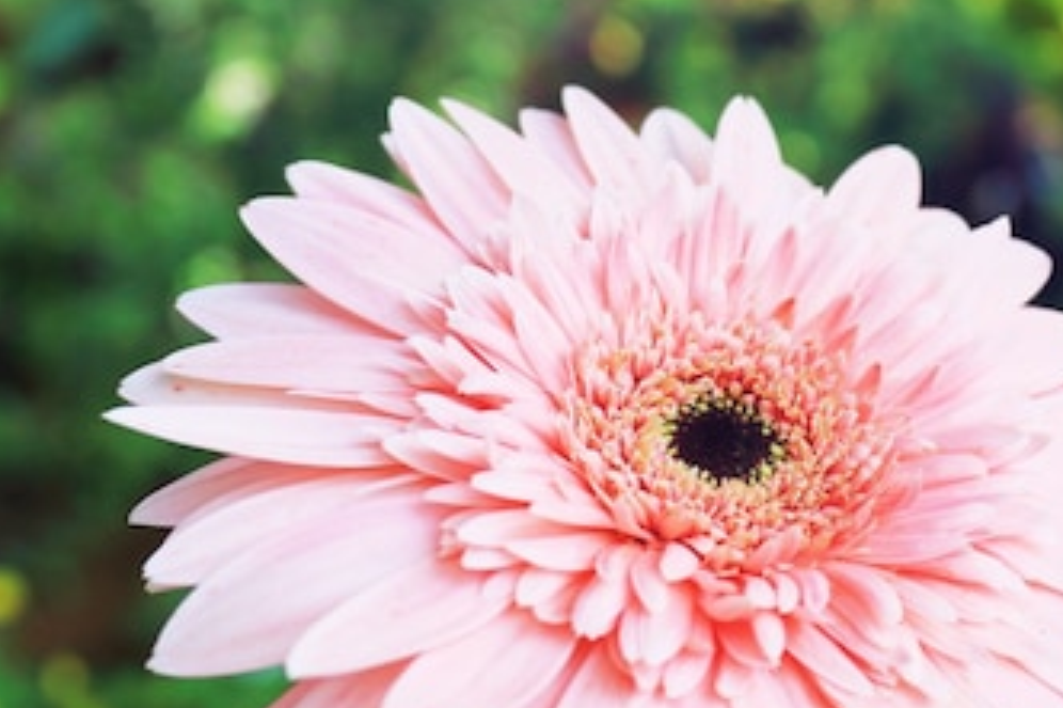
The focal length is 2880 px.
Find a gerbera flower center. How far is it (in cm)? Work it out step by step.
Position in the image: (725, 440)
Endpoints: (574, 395), (882, 485)
Size in pixels = sqrt((882 - 574)**2 + (485 - 395)**2) = 321 px
Physical size ~ 3.1 cm
Distance = focal length * physical size / size in pixels = 2880 * 3.1 / 321 = 27.8 cm
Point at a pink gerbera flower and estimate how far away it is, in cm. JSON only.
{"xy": [680, 565], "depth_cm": 26.2}
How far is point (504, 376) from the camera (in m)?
0.265
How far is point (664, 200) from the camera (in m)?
0.277
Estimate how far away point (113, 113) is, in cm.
72.6
